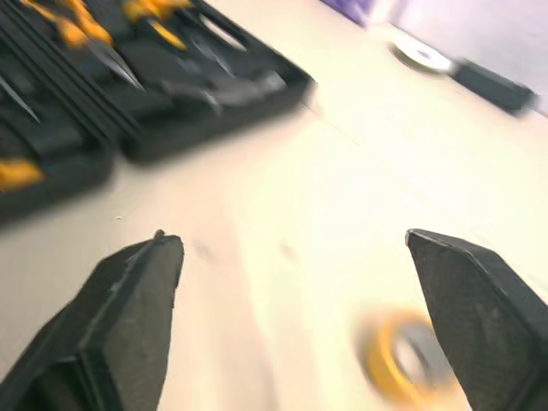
[request] Find the distance between the point at (247, 280) and the point at (378, 160). Measure in mm. A rough figure will do. Just the number.
[reply] 181
[request] Find the distance between the point at (244, 302) and the point at (105, 40). Measure in mm. A rough figure will do. Just the number.
[reply] 245
[request] Find the distance between the point at (193, 121) and the point at (47, 193). Measure in mm. A rough figure will do. Just the number.
[reply] 99
[request] What's the camera's distance to the point at (244, 302) (mm)? A rough figure will do. Just the number.
[reply] 174
